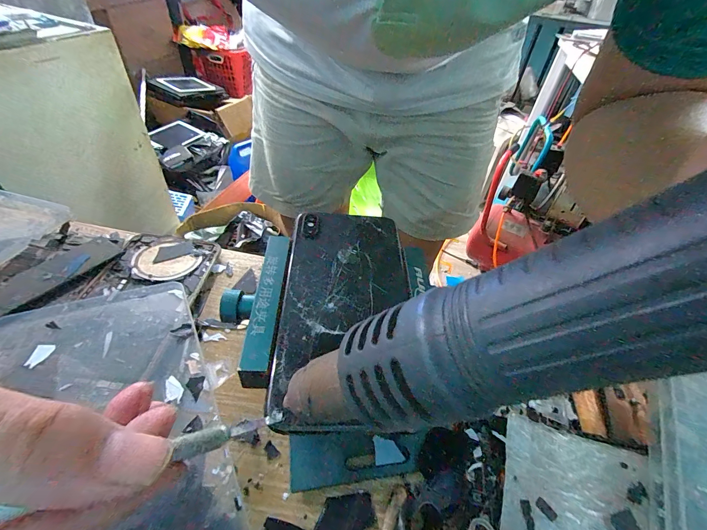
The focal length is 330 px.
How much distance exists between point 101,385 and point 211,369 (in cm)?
7.1

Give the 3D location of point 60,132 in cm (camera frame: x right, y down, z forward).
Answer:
(-57.8, -26.2, 67.8)

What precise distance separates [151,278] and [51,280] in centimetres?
6.6

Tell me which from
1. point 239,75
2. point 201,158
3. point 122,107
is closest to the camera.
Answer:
point 122,107

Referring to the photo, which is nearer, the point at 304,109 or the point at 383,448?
the point at 383,448

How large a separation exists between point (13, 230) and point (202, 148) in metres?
1.402

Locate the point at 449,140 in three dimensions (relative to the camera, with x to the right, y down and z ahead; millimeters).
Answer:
(142, -186, 489)

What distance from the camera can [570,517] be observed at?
156mm

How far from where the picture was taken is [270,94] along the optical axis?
18.88 inches

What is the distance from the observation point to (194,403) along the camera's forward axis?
0.186 m

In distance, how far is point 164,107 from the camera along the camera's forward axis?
159.1 cm

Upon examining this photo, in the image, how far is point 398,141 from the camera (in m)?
0.488

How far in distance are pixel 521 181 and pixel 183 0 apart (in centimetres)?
200.6

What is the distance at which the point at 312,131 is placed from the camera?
0.498m

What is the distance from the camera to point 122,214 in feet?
2.812

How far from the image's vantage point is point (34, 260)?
0.269 m

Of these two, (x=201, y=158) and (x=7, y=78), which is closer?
(x=7, y=78)

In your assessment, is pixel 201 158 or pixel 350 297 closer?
pixel 350 297

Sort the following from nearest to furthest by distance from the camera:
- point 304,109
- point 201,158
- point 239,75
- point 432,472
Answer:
point 432,472 < point 304,109 < point 201,158 < point 239,75

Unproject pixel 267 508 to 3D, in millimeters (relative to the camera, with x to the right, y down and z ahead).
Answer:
(-46, 131, 179)

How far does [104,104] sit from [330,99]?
596 mm

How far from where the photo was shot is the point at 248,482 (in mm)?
185

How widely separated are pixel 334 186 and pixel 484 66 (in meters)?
0.283
